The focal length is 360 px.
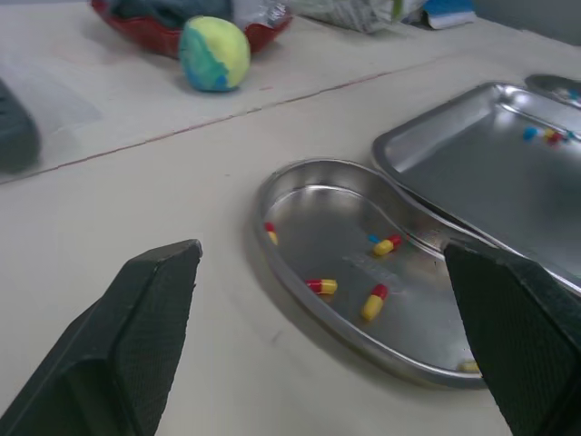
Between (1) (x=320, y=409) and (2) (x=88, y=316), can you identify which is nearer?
(2) (x=88, y=316)

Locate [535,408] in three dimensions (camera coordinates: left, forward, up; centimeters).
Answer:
(-4.5, 6.6, -3.4)

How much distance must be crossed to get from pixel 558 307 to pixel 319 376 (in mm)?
120

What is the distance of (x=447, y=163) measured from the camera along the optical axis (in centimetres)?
32.3

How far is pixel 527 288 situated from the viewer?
0.221 ft

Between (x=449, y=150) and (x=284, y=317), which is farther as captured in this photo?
(x=449, y=150)

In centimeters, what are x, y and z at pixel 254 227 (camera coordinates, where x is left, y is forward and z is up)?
(2.2, 20.8, -0.4)

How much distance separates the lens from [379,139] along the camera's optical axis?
0.958 ft

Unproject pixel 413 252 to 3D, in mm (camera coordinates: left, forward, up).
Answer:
(-79, 235, -20)

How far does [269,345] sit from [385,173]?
152 mm

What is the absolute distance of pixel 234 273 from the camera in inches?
7.90

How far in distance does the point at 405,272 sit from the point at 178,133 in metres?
0.214

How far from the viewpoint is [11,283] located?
18.0 cm

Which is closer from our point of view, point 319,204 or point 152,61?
point 319,204

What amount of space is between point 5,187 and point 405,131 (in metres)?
0.304

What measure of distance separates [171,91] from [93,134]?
100mm

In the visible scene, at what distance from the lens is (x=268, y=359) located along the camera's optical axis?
6.57 inches

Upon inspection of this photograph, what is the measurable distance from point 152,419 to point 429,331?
159mm

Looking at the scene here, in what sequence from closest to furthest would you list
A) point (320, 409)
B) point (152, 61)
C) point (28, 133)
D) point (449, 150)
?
point (320, 409) < point (28, 133) < point (449, 150) < point (152, 61)

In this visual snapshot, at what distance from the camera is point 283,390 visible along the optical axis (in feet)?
0.516

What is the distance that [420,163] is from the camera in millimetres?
317

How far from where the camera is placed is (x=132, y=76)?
1.208 ft

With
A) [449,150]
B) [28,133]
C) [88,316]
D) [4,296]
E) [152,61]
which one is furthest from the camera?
[152,61]
